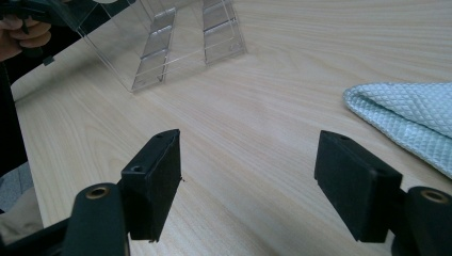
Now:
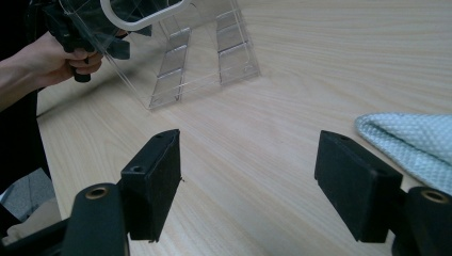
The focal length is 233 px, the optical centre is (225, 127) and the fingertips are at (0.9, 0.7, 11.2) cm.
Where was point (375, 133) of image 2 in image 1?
[364, 106]
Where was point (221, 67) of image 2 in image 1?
[206, 46]
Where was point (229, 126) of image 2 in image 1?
[214, 105]
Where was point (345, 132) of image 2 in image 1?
[333, 106]
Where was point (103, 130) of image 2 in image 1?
[84, 114]
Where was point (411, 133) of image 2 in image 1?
[400, 103]
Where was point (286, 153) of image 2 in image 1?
[272, 130]
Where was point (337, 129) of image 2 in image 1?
[325, 104]
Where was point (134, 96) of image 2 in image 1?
[116, 78]
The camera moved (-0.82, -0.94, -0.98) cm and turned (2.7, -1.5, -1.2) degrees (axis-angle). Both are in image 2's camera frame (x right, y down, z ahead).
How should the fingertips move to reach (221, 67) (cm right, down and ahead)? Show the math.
In image 1: (206, 46)
Lens distortion: small
Without the rotation = (206, 46) rotated by (-2.7, 1.5, 1.2) degrees = (214, 58)
Parallax in y = 58 - 67 = -9 px, too small to triangulate
Depth ~ 30.6 cm
Right of the camera = (x - centre x) * depth / focal length = (221 - 225) * 30.6 / 233 = -0.5 cm
Down from the camera = (y - centre y) * depth / focal length = (67 - 127) * 30.6 / 233 = -7.9 cm
From the fingertips = (right, down, depth) - fingertips = (-0.5, -7.9, 30.6) - (0.9, 0.7, 11.2) = (-1.4, -8.6, 19.4) cm
Between the fingers? no
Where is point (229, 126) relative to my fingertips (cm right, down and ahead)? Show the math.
In image 1: (214, 105)
Lens distortion: small
Without the rotation = (214, 105) rotated by (-2.7, 1.5, 1.2) degrees = (220, 116)
Parallax in y = 116 - 126 = -10 px
Pixels from centre = 116 - 127 = -11 px
Depth = (focal length * move down - pixels from centre * move ahead) / parallax = (233 * (-0.94) - (-11) * (-0.98)) / (-10) = (-219.02 - 10.78) / (-10) = -229.8 / (-10) = 23.0 cm
Right of the camera = (x - centre x) * depth / focal length = (229 - 225) * 23.0 / 233 = 0.4 cm
Down from the camera = (y - centre y) * depth / focal length = (126 - 127) * 23.0 / 233 = -0.1 cm
From the fingertips = (right, down, depth) - fingertips = (0.4, -0.1, 23.0) - (0.9, 0.7, 11.2) = (-0.5, -0.8, 11.8) cm
Between the fingers? no
